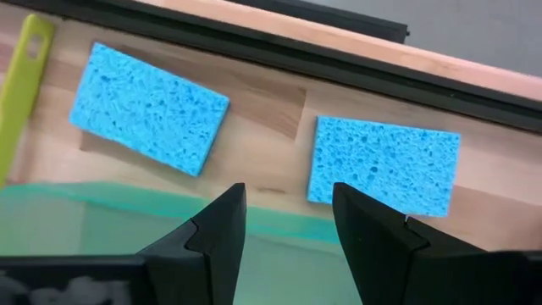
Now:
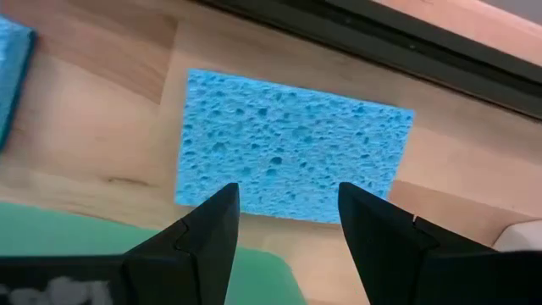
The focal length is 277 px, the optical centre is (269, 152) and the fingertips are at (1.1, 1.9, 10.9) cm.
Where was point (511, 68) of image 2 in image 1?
[524, 103]
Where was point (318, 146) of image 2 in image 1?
[399, 158]
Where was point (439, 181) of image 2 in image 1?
[487, 185]
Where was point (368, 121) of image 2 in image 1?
[430, 141]
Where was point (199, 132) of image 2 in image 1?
[326, 152]
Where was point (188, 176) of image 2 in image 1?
[318, 181]
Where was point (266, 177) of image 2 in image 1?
[367, 180]
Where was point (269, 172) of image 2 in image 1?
[369, 177]
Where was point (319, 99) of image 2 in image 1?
[398, 129]
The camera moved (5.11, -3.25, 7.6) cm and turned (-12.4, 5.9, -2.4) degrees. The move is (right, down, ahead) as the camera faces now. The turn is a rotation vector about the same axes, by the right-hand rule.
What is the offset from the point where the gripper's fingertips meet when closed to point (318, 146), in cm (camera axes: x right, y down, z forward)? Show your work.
Same point in image 1: (399, 158)
Lens distortion: small
Without the rotation = (399, 158) rotated by (12.4, -5.9, 2.4) degrees = (368, 103)
Shift in x = 368 - 318 = 50 px
Pixels from centre = 368 - 269 = 99 px
Depth = (focal length · move right - pixels from centre · move ahead) / shift = (277 · 5.11 - 99 · 7.6) / 50 = (1415.47 - 752.4) / 50 = 663.07 / 50 = 13.3 cm
Right of the camera = (x - centre x) · depth / focal length = (318 - 269) · 13.3 / 277 = 2.4 cm
Down from the camera = (y - centre y) · depth / focal length = (146 - 152) · 13.3 / 277 = -0.3 cm
From the fingertips = (right, down, depth) - fingertips = (2.4, -0.3, 13.3) - (1.1, 1.9, 10.9) = (1.3, -2.2, 2.4) cm
If I closed now, would that point be between the fingertips? no
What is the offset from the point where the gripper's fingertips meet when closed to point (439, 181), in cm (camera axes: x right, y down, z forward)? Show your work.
Same point in image 1: (487, 185)
Lens distortion: small
Without the rotation = (487, 185) rotated by (12.4, -5.9, 2.4) degrees = (443, 132)
Shift in y = 132 - 181 = -49 px
Pixels from centre = 132 - 152 = -20 px
Depth = (focal length · move down - pixels from centre · move ahead) / shift = (277 · (-3.25) - (-20) · 7.6) / (-49) = (-900.25 - (-152)) / (-49) = -748.25 / (-49) = 15.3 cm
Right of the camera = (x - centre x) · depth / focal length = (439 - 269) · 15.3 / 277 = 9.4 cm
Down from the camera = (y - centre y) · depth / focal length = (181 - 152) · 15.3 / 277 = 1.6 cm
From the fingertips = (right, down, depth) - fingertips = (9.4, 1.6, 15.3) - (1.1, 1.9, 10.9) = (8.3, -0.3, 4.4) cm
If I closed now, would that point be between the fingertips? no
